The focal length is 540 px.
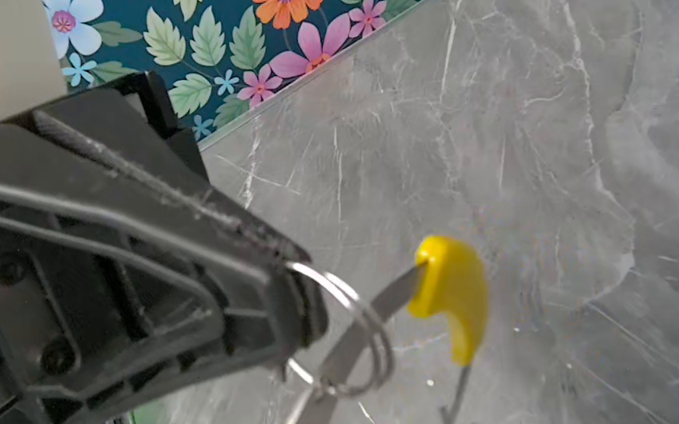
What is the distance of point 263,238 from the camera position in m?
0.090

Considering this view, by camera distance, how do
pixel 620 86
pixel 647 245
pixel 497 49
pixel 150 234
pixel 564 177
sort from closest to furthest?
pixel 150 234 → pixel 647 245 → pixel 564 177 → pixel 620 86 → pixel 497 49

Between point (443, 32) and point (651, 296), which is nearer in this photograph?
point (651, 296)

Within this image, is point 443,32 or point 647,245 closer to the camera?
point 647,245

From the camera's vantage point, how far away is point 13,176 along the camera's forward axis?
0.097 m

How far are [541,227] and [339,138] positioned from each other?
22.0 cm

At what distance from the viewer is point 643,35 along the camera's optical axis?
55.5cm

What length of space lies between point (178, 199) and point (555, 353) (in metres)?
0.368

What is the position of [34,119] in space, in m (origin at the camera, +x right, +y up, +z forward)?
(-0.072, 0.020, 0.118)

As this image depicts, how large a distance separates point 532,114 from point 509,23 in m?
0.139

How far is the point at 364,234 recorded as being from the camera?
19.87 inches

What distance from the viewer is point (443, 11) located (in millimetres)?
664

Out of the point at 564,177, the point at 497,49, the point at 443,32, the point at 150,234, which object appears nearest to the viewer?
the point at 150,234

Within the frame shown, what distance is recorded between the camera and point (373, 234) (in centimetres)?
50.2

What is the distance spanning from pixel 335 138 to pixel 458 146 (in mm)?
130

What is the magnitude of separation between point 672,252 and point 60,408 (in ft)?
1.417

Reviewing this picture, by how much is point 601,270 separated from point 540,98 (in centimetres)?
18.2

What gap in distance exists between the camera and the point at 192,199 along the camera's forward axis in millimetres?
97

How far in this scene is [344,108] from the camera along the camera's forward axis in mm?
608

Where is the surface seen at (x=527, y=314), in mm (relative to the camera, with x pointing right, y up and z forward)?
(136, -69, 426)

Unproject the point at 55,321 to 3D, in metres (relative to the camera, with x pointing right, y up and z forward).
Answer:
(-0.061, -0.022, 0.112)

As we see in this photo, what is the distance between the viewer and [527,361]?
0.407 metres

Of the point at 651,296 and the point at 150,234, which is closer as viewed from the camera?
the point at 150,234
